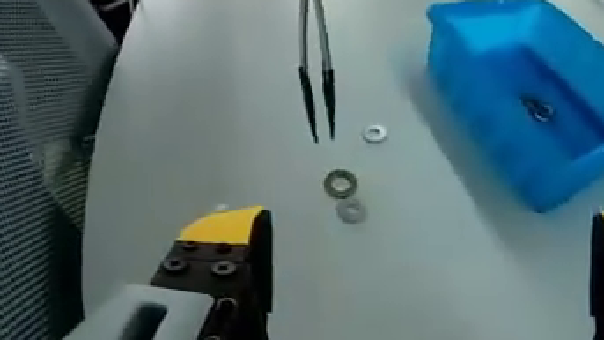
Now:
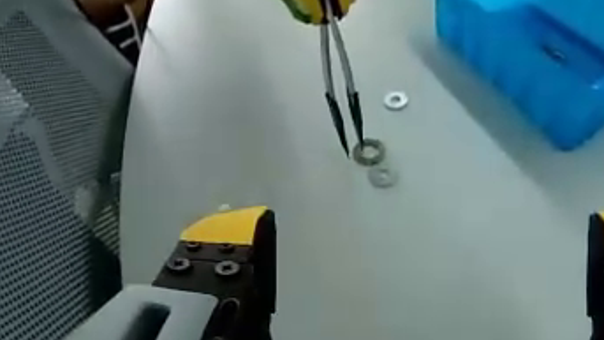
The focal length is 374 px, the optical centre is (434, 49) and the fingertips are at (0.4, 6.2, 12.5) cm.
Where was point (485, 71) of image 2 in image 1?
[468, 117]
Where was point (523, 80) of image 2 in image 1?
[507, 132]
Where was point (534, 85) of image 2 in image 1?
[516, 139]
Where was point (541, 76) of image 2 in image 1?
[525, 131]
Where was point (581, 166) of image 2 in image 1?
[554, 230]
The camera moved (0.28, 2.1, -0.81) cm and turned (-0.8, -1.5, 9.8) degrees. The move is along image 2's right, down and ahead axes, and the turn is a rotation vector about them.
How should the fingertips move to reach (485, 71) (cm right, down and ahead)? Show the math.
Match in image 1: (468, 117)
Lens distortion: small
Without the rotation = (468, 117) rotated by (0.8, 1.5, -9.8) degrees = (488, 104)
Disparity in y = 104 - 71 = 33 px
Pixels from centre = 104 - 49 = 55 px
Depth = (focal length · move down - pixels from centre · move ahead) / disparity = (374 · 2.1 - 55 · (-0.81)) / 33 = (785.4 - (-44.55)) / 33 = 829.95 / 33 = 25.2 cm
Right of the camera = (x - centre x) · depth / focal length = (485 - 434) · 25.2 / 374 = 3.4 cm
Down from the camera = (y - centre y) · depth / focal length = (71 - 49) · 25.2 / 374 = 1.5 cm
Offset = (right, down, depth) - fingertips = (3.4, 1.5, 25.2) - (0.4, 6.2, 12.5) = (3.0, -4.7, 12.7) cm
Between the fingers? no
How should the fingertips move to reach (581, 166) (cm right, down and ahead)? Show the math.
Match in image 1: (554, 230)
Lens distortion: too large to triangulate
Estimated depth ≈ 20.0 cm
Right of the camera ≈ 8.7 cm
Down from the camera ≈ 6.9 cm
Offset = (right, down, depth) - fingertips = (8.7, 6.9, 20.0) - (0.4, 6.2, 12.5) = (8.3, 0.7, 7.5) cm
Between the fingers? no
